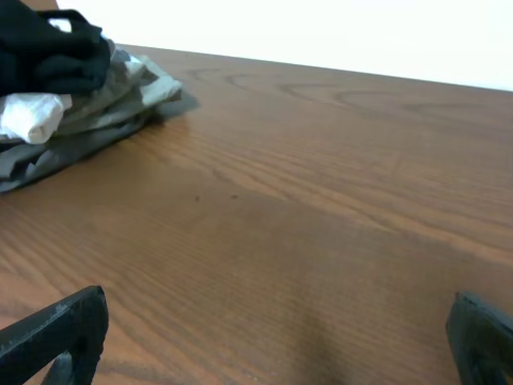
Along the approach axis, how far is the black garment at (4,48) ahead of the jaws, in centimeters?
31.0 centimeters
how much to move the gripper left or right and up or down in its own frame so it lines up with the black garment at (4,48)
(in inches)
Left 11.2 inches and up 2.3 inches
